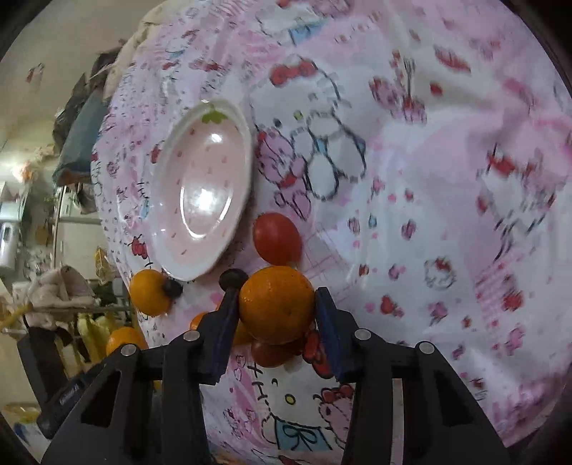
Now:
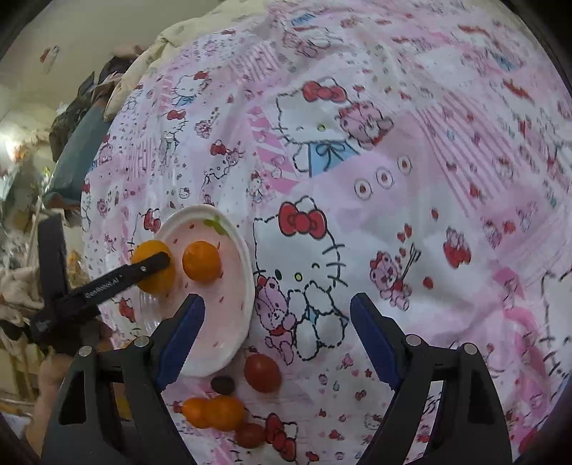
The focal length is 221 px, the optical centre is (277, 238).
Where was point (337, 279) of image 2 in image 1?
[337, 101]
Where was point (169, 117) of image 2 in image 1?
[164, 68]
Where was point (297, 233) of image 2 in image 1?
[289, 79]
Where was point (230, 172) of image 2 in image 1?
[225, 80]
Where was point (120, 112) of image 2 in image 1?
[118, 88]
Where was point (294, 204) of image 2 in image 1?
[283, 64]
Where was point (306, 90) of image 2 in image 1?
[280, 2]
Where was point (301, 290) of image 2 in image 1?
[303, 126]
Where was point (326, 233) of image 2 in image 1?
[316, 70]
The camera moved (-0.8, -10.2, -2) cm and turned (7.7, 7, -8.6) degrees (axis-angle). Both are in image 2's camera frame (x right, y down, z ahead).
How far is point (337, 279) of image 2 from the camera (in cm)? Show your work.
In image 1: (337, 101)
Lens distortion: too large to triangulate
Depth by eye ≈ 16.3 cm
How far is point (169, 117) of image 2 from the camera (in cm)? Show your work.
In image 1: (164, 68)
Lens distortion: too large to triangulate
Depth by eye ≈ 33.6 cm
